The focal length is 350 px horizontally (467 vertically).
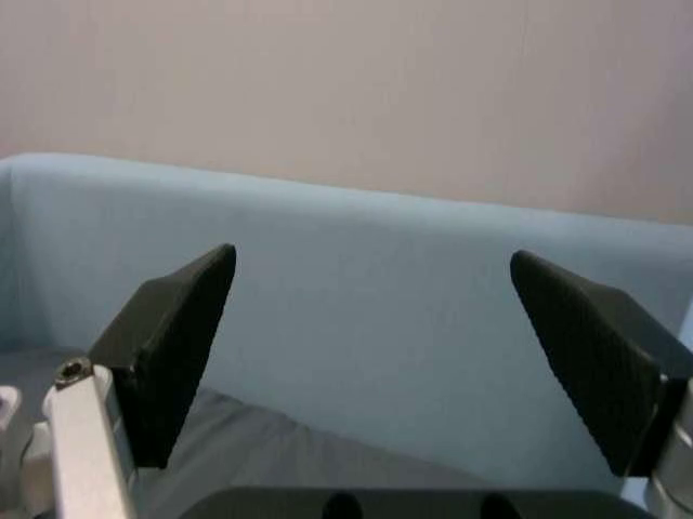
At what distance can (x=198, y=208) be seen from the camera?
1.395 ft

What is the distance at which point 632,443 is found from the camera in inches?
3.04

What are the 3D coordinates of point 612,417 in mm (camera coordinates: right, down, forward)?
(64, 28, 82)

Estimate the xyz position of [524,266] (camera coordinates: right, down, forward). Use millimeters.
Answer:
(61, 1, 117)

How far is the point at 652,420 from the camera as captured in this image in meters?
0.073

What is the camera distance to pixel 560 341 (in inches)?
3.92

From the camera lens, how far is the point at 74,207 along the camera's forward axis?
46.9 cm

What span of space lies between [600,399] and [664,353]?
16 millimetres

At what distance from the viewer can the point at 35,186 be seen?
1.583 feet

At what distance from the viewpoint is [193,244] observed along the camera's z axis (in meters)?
0.438

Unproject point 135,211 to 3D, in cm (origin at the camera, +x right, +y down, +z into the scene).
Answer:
(-26.4, -4.8, 44.6)

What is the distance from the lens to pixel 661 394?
0.233 feet

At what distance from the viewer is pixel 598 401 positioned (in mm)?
87
